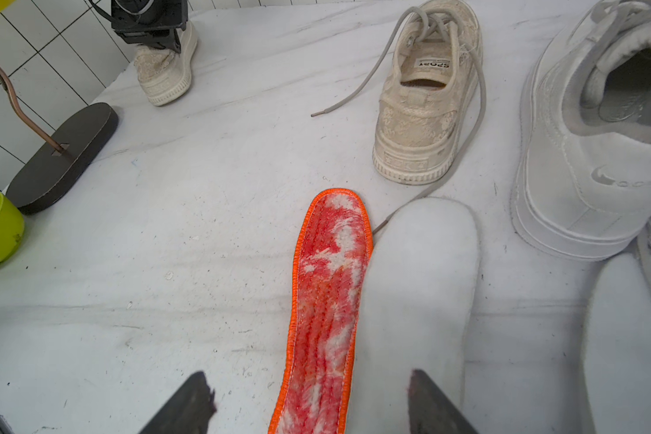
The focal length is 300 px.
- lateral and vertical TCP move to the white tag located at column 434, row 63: 127 mm right and 84 mm up
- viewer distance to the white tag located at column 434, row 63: 303 mm
